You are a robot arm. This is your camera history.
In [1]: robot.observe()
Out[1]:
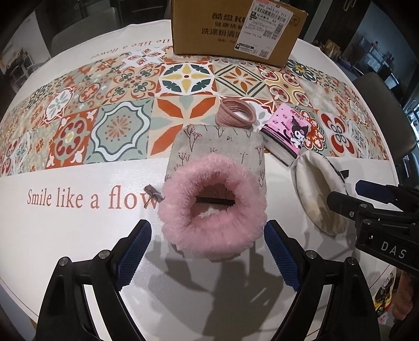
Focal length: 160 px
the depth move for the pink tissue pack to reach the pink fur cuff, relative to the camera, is closer
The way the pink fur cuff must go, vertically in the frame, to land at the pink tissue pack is up.
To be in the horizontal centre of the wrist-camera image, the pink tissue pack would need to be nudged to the left.
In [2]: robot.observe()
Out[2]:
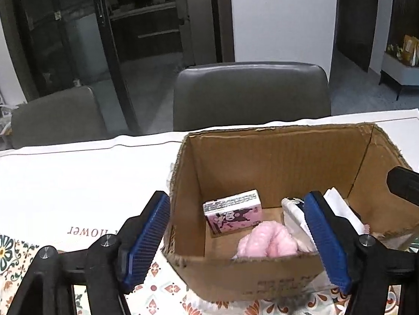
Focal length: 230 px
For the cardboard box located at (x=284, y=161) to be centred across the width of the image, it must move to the left.
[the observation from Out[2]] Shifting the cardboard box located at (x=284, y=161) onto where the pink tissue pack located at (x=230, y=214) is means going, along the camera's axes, 6.5 cm to the left, 6.4 cm down and 0.5 cm back.
